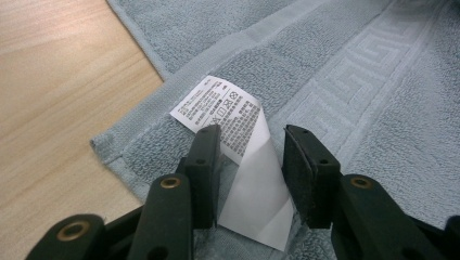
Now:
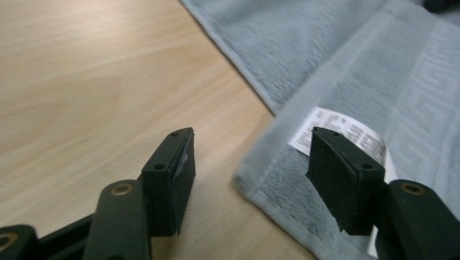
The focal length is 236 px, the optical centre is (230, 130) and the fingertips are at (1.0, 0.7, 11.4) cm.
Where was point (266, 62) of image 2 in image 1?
[168, 33]
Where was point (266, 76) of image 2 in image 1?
[165, 47]
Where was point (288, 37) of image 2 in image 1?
[200, 9]
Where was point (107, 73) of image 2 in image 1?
out of view
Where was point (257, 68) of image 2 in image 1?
[157, 39]
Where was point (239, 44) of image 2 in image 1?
[142, 16]
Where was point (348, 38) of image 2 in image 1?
[279, 9]
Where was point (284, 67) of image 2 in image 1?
[185, 38]
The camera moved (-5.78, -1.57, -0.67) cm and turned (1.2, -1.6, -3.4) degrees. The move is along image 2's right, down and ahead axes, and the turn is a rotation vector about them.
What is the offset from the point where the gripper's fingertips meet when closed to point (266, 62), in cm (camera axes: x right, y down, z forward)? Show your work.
Match in image 1: (168, 33)
Lens distortion: small
Without the rotation = (168, 33) rotated by (-1.2, 1.6, 3.4) degrees = (181, 36)
Shift in x = 181 − 266 = -85 px
Pixels from centre = 181 − 230 = -49 px
Depth = (focal length × move right − pixels from centre × move ahead) ÷ shift = (236 × (-5.78) − (-49) × (-0.67)) ÷ (-85) = (-1364.08 − 32.83) ÷ (-85) = -1396.91 ÷ (-85) = 16.4 cm
Right of the camera = (x − centre x) × depth ÷ focal length = (266 − 230) × 16.4 ÷ 236 = 2.5 cm
Down from the camera = (y − centre y) × depth ÷ focal length = (62 − 130) × 16.4 ÷ 236 = -4.7 cm
From the fingertips = (right, down, depth) − fingertips = (2.5, -4.7, 16.4) − (1.0, 0.7, 11.4) = (1.5, -5.4, 5.0) cm
Between the fingers? no
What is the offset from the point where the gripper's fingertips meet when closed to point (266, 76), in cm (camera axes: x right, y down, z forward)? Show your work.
Match in image 1: (165, 47)
Lens distortion: small
Without the rotation = (165, 47) rotated by (-1.2, 1.6, 3.4) degrees = (177, 50)
Shift in x = 177 − 266 = -89 px
Pixels from centre = 177 − 230 = -53 px
Depth = (focal length × move right − pixels from centre × move ahead) ÷ shift = (236 × (-5.78) − (-53) × (-0.67)) ÷ (-89) = (-1364.08 − 35.51) ÷ (-89) = -1399.59 ÷ (-89) = 15.7 cm
Right of the camera = (x − centre x) × depth ÷ focal length = (266 − 230) × 15.7 ÷ 236 = 2.4 cm
Down from the camera = (y − centre y) × depth ÷ focal length = (76 − 130) × 15.7 ÷ 236 = -3.6 cm
From the fingertips = (right, down, depth) − fingertips = (2.4, -3.6, 15.7) − (1.0, 0.7, 11.4) = (1.4, -4.3, 4.3) cm
Between the fingers? no
